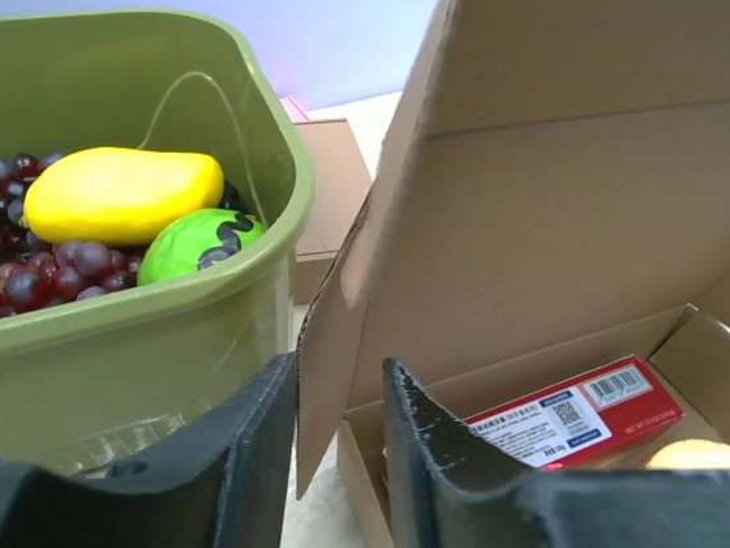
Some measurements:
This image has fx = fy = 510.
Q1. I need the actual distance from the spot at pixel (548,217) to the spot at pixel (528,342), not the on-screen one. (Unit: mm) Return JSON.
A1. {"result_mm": 116}

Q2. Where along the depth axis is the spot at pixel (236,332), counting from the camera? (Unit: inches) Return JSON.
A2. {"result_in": 9}

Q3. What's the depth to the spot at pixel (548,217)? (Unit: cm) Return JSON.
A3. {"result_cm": 18}

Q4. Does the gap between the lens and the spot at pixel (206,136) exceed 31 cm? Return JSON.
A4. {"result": true}

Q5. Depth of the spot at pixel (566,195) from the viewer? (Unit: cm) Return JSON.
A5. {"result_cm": 18}

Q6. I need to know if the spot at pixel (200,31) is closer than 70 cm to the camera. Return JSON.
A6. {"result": true}

